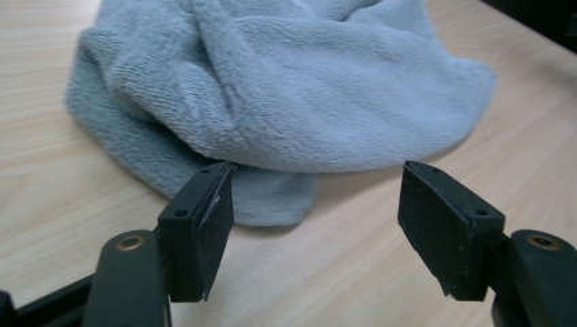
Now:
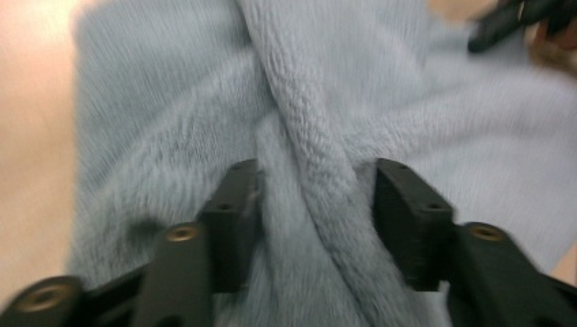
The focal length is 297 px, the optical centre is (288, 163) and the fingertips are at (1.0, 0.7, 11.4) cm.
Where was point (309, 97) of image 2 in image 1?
[430, 132]
